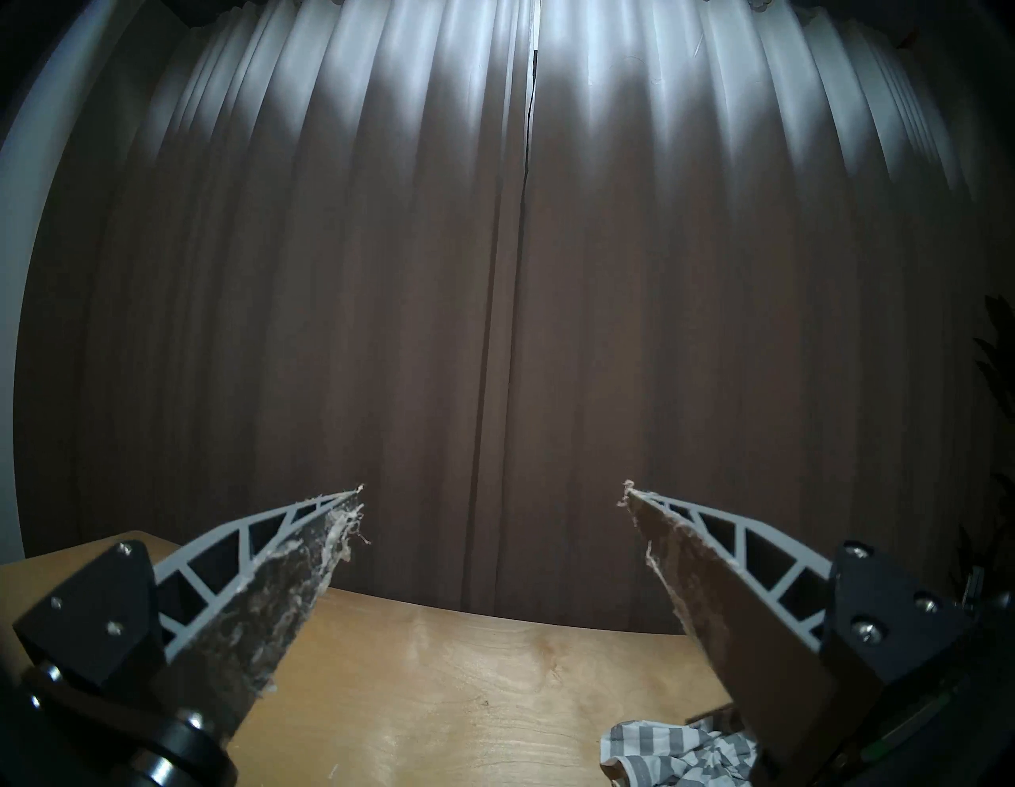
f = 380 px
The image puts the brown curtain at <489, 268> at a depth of 1.110 meters.
